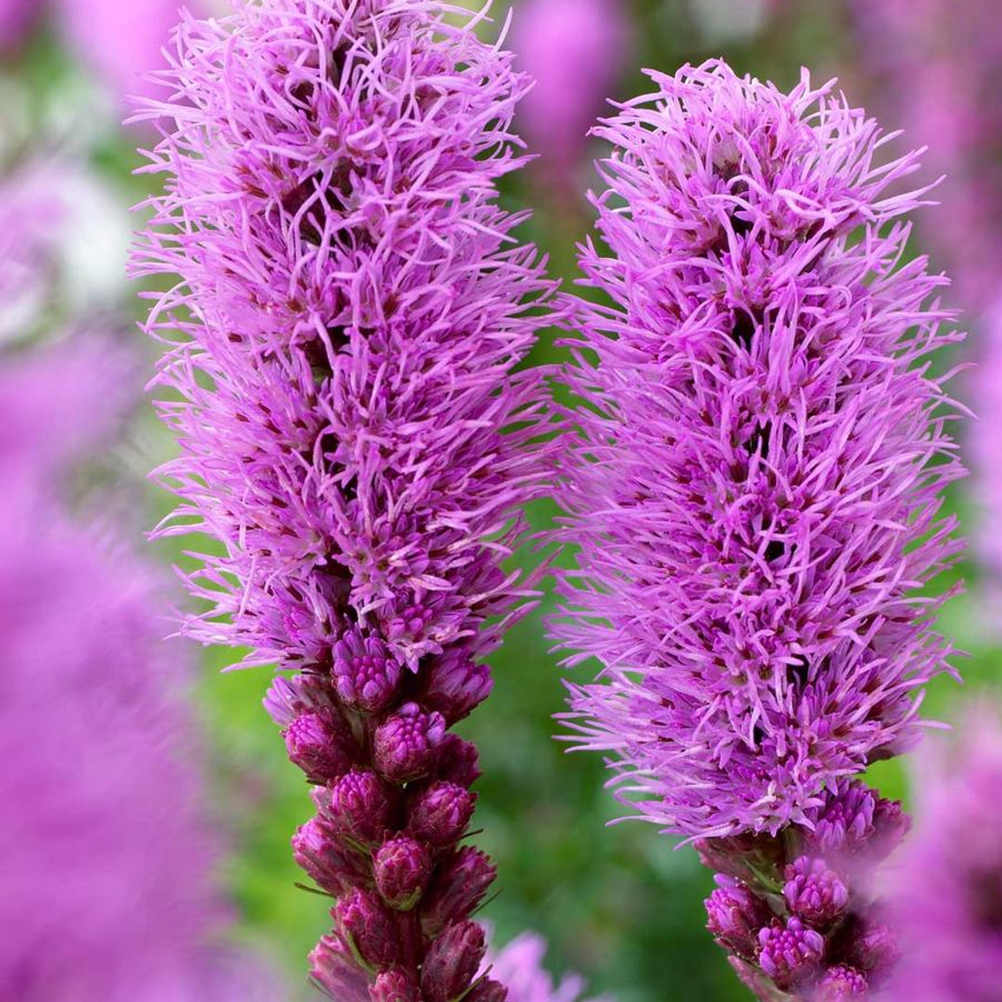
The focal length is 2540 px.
What's the depth to the flower bud cluster at 809,901 in centimeters?
Answer:
34.1 cm
What's the depth to point 299,123 in centimeters?
Answer:
33.6 cm
What's the depth to the purple flower spike at 353,395 in centimeters?
Answer:
33.4 cm
What's the depth to the unopened flower bud at 365,672 in centimeters?
Answer:
34.4 cm
